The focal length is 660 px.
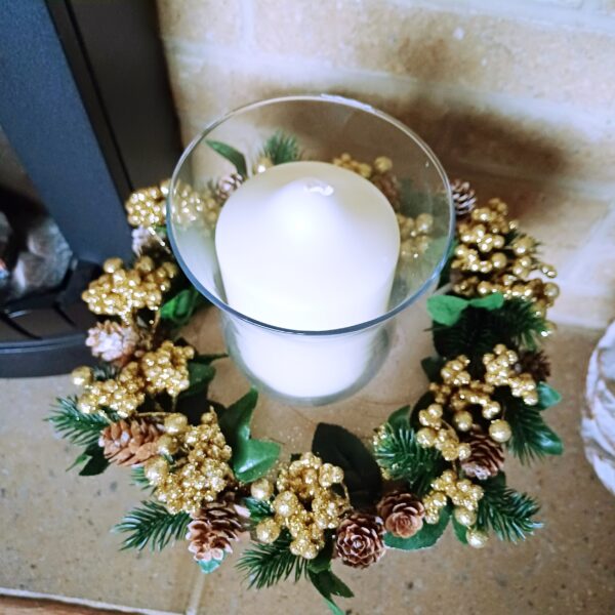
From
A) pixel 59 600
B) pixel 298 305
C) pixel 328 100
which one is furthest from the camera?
pixel 59 600

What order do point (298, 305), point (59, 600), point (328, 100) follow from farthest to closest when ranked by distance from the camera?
1. point (59, 600)
2. point (328, 100)
3. point (298, 305)

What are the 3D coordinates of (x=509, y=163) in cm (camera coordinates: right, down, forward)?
(17, -12, 55)

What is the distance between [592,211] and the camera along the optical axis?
1.86 ft

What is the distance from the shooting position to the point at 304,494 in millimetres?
419

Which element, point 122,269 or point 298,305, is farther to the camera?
point 122,269

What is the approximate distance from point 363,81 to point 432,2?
0.28 feet

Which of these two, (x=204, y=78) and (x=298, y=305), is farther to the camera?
(x=204, y=78)

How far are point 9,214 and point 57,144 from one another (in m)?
0.16

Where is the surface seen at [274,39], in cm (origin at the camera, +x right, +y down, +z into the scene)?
(-2, -20, 49)

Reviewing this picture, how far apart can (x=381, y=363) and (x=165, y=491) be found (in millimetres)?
190

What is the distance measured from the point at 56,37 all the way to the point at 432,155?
0.24m

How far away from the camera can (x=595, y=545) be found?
60 cm

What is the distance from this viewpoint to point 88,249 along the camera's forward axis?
58cm

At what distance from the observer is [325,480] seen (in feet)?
1.37

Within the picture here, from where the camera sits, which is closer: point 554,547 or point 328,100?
point 328,100

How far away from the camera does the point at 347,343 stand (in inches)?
16.7

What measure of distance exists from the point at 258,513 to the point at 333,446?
0.22ft

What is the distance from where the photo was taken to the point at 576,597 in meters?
0.57

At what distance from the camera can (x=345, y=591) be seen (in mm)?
416

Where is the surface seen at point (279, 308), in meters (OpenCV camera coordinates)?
(-0.02, 0.00, 0.38)

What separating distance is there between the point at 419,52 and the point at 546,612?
0.47m

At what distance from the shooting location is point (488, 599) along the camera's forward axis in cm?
57
